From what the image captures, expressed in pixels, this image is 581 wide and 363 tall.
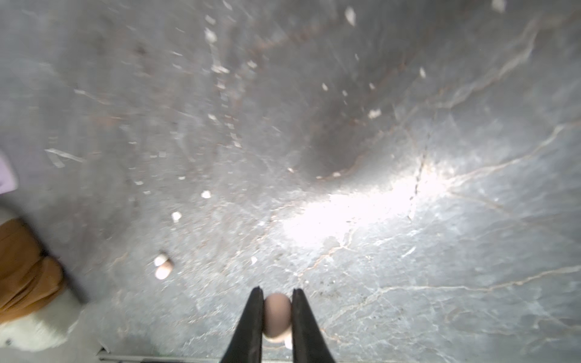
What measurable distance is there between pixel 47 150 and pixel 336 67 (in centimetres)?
34.5

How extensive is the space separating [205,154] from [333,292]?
152 mm

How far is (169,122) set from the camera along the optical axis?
0.168 meters

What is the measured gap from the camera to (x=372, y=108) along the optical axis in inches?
4.51

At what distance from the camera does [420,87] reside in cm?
10.4

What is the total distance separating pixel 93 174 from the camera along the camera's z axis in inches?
9.20

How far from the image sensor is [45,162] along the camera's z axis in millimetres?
261

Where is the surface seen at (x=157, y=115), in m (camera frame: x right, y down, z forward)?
(-0.101, -0.052, 0.170)

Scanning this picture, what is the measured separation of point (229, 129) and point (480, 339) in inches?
8.86

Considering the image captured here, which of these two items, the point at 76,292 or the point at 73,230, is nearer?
the point at 73,230

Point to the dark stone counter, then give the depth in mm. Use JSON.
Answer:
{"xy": [409, 266], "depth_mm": 140}

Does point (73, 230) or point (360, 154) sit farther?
point (73, 230)

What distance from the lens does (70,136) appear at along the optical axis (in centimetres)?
22.2

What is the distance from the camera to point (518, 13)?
8.5 centimetres

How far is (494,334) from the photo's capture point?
5.36 inches

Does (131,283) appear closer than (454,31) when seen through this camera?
No

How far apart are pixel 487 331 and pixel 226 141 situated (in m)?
0.220

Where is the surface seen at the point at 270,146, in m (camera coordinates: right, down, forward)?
(-0.005, -0.024, 0.144)
